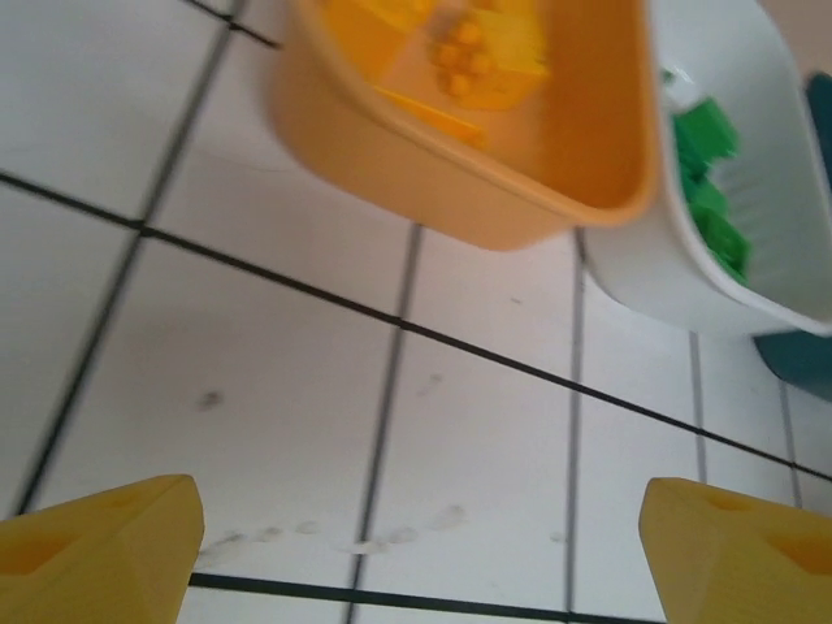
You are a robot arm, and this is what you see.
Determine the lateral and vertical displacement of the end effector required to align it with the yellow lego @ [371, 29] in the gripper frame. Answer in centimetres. In the end effector's frame, pointing the fingers straight at the yellow lego @ [371, 29] calls for a shift of 1.9cm left and 8.4cm up.
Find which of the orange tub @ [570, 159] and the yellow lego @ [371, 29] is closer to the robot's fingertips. Out of the orange tub and the yellow lego @ [371, 29], the TCP is closer to the yellow lego.
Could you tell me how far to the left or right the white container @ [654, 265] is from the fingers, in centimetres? The off-center distance of the white container from the gripper centerline is 11.3cm right.
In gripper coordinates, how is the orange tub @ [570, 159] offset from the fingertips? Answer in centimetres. The TCP reaches the orange tub @ [570, 159] after a tool-frame translation of 7.6cm right, 2.8cm up and 19.8cm forward.
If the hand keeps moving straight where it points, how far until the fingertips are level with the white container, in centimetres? To be level with the white container, the gripper must still advance 16.2cm.
